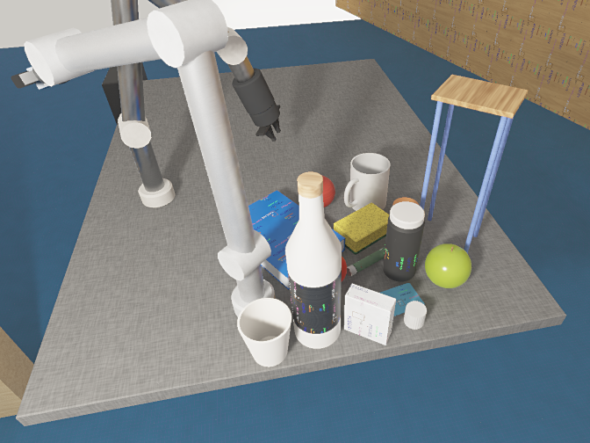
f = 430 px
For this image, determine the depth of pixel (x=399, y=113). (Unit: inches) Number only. 48.3
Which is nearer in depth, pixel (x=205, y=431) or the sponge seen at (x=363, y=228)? sponge seen at (x=363, y=228)
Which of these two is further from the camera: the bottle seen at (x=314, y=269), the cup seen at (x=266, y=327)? cup
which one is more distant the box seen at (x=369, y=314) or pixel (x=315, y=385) pixel (x=315, y=385)
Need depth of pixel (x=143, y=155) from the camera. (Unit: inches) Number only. 35.0
